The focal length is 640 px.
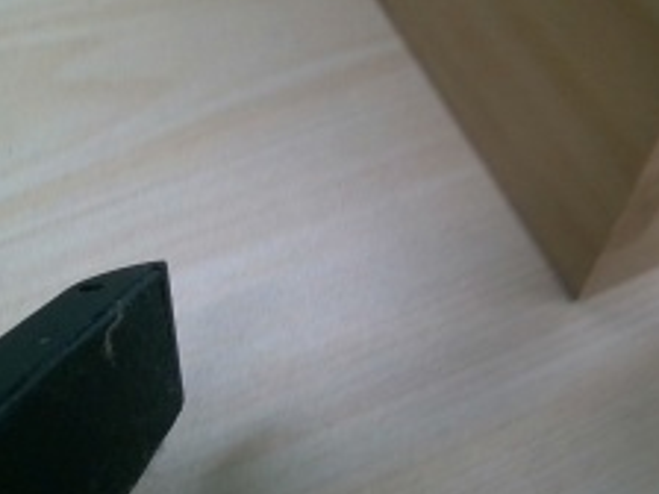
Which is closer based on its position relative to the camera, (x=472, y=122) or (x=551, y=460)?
(x=551, y=460)

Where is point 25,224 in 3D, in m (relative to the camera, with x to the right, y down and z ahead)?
(-0.060, -0.004, 0.139)

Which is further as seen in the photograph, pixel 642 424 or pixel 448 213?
pixel 448 213

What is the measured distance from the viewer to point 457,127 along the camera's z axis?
0.14 m

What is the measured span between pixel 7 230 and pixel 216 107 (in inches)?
1.94

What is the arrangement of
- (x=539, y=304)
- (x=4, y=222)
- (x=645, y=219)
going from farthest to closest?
(x=4, y=222) → (x=539, y=304) → (x=645, y=219)

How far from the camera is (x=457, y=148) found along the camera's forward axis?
136 mm

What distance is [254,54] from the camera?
158 mm

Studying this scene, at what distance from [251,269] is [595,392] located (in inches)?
2.68

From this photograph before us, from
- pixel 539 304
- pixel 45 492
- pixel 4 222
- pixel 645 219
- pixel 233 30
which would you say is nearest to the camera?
pixel 45 492

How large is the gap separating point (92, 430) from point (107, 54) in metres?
0.11

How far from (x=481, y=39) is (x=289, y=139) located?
4.8cm

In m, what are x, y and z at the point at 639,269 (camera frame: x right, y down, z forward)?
(0.058, 0.004, 0.112)

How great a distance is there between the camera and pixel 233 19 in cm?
16.5

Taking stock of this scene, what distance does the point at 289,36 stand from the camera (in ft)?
0.53

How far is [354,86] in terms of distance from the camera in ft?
0.49

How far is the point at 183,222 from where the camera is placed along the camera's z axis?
0.14 metres

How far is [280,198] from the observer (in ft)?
0.44

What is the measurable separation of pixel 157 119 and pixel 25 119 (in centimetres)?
2.9

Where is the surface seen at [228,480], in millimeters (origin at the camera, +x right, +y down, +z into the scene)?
(-16, 38, 107)

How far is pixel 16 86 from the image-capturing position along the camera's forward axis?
160 millimetres

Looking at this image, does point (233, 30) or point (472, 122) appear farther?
point (233, 30)
